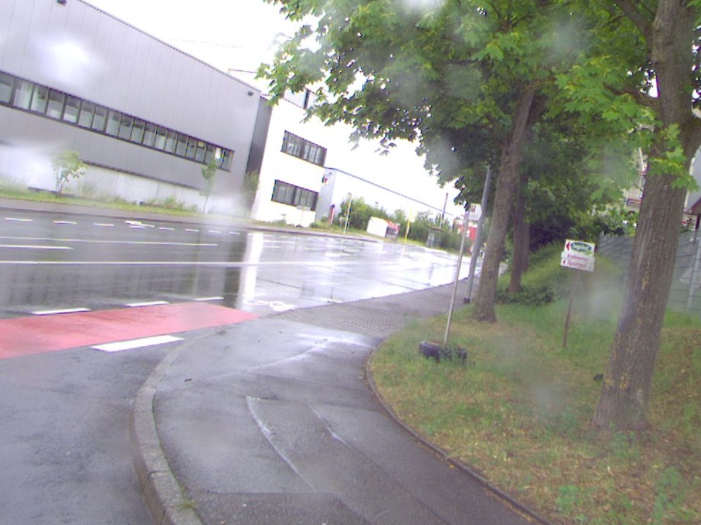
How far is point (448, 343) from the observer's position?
1105cm

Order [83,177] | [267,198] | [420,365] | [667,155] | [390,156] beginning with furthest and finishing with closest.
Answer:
[267,198] > [83,177] > [420,365] > [390,156] > [667,155]

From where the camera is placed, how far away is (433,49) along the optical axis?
5728 millimetres

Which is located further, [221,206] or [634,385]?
[221,206]

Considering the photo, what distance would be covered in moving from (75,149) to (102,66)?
437 cm

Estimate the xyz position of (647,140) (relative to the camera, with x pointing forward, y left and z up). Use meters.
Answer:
(5.12, -2.05, 0.81)

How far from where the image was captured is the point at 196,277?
16.6 meters

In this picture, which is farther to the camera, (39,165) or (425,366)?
(39,165)

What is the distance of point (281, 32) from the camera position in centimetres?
678

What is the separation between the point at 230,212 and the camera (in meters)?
48.6

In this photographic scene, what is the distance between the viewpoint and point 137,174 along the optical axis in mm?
43762

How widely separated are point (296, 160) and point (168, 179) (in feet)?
54.2

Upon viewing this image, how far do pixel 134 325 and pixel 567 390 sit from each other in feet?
17.8

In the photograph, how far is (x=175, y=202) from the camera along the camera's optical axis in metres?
43.3

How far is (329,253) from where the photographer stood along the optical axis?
117 ft

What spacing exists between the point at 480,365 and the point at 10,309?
5665 mm

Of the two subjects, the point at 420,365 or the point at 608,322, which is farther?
the point at 608,322

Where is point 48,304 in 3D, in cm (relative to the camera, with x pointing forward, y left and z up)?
(1034, 395, -52)

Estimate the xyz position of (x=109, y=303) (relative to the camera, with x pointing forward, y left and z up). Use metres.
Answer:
(11.32, 3.46, -0.56)

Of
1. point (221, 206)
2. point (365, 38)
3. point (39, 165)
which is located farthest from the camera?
point (221, 206)

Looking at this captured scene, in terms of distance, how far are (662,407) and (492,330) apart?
5.79 m

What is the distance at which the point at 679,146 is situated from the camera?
512 centimetres

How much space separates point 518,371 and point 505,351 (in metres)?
1.45
